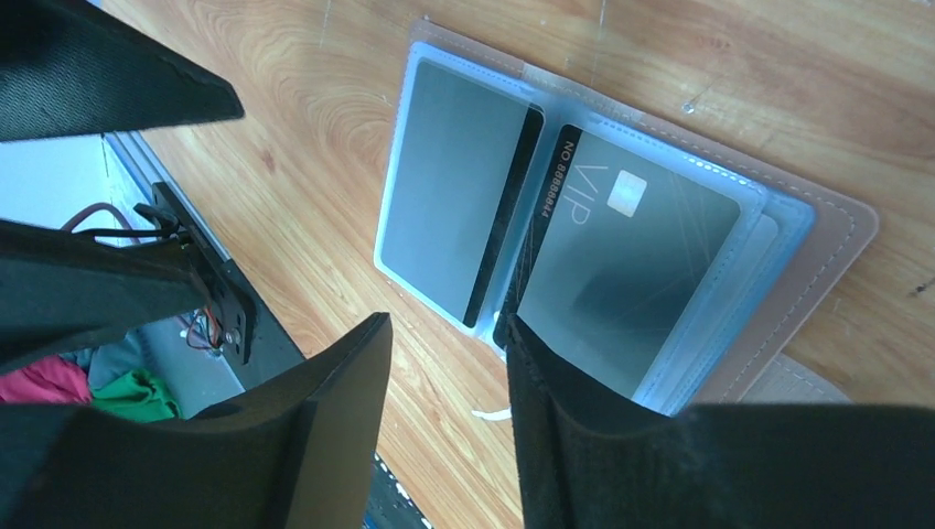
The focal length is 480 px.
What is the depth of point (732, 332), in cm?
12.3
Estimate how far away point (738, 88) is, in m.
0.115
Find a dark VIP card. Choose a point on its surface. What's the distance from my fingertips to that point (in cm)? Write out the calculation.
Where the fingertips would meet: pixel (444, 324), depth: about 14.9 cm
Dark VIP card: pixel (631, 226), depth: about 13.3 cm
Forward = object depth - fingertip depth = 13.3 - 14.9 = -1.6 cm
Right of the fingertips: about 5.3 cm
Down from the fingertips: about -3.0 cm
Distance = sqrt(forward^2 + right^2 + down^2) = sqrt((-1.6)^2 + 5.3^2 + (-3.0)^2) = 6.3 cm
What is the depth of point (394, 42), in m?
0.193
